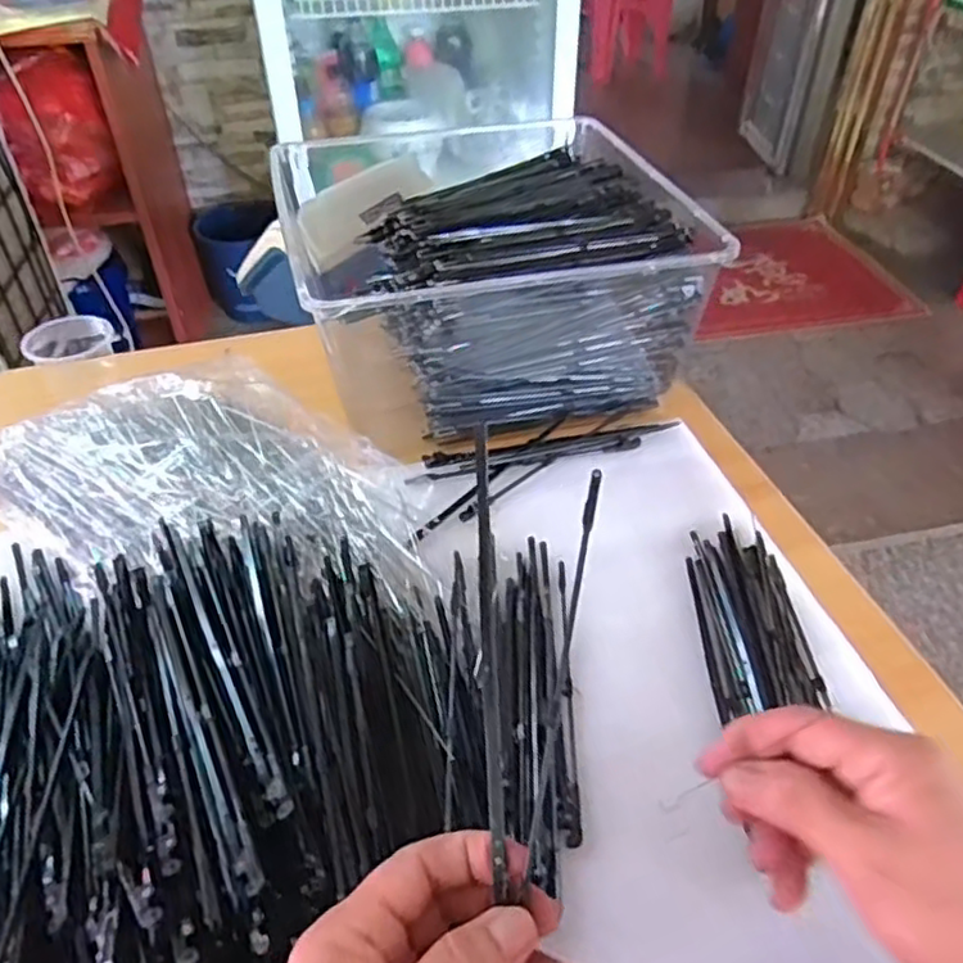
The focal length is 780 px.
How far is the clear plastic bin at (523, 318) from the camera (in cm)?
63.6
